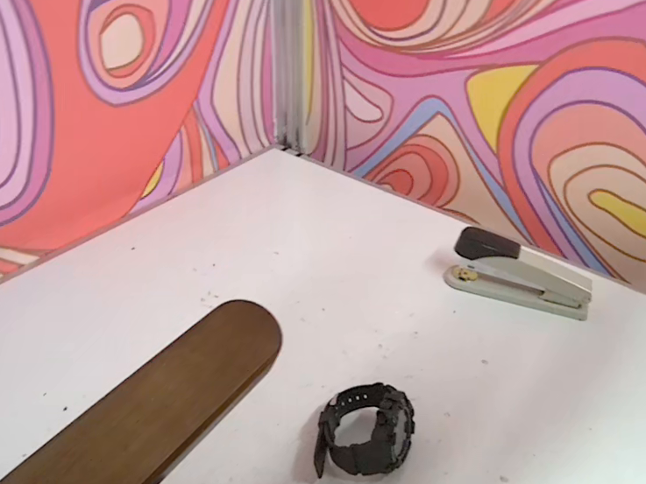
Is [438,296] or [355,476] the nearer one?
[355,476]

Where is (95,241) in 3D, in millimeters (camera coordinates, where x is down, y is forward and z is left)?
(2, 707, 264)

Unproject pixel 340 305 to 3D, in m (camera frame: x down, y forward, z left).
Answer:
(0.064, 0.613, -0.020)

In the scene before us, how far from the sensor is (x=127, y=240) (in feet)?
2.336

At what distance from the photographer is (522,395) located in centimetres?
51.0

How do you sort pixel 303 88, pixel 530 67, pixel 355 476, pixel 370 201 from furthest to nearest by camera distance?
pixel 303 88
pixel 370 201
pixel 530 67
pixel 355 476

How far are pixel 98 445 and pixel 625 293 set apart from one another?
0.572 metres

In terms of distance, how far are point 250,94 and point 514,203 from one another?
41.7 cm

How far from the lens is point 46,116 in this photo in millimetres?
677

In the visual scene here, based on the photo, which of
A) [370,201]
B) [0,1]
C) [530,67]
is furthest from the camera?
[370,201]

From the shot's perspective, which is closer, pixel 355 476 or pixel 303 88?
pixel 355 476

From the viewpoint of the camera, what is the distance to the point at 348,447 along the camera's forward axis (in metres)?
0.430

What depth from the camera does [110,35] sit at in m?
0.717

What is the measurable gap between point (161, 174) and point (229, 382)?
547 millimetres

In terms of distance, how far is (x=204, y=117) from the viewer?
33.50 inches

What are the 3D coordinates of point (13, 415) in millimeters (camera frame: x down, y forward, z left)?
(136, 492, 254)

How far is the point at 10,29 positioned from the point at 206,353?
0.472m

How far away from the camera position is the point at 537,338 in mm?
572

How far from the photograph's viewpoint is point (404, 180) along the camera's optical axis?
2.923 ft

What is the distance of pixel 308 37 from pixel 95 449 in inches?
29.13

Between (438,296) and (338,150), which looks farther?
(338,150)

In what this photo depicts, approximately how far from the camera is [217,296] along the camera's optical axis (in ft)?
2.054

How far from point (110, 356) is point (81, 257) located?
0.170 meters
